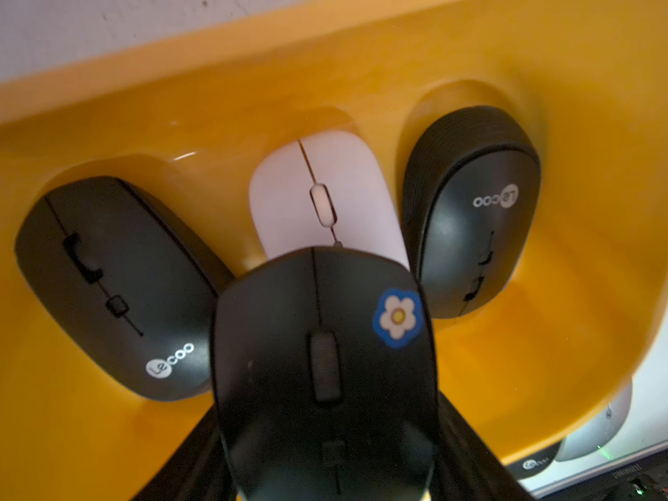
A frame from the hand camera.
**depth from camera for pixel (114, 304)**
0.104 m

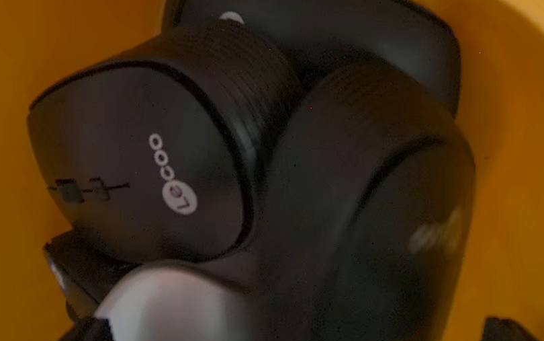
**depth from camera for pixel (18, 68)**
0.126 m

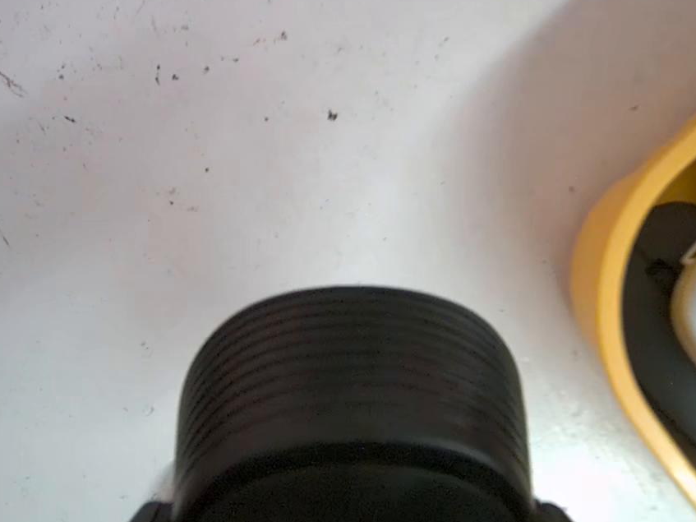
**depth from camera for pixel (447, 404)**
0.078 m

